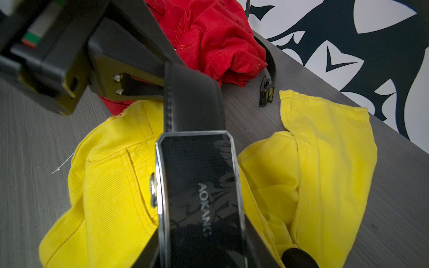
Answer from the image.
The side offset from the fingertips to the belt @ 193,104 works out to 9 millimeters left.
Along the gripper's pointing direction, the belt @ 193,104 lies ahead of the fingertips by 17 millimeters.
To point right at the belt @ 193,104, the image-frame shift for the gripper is up.
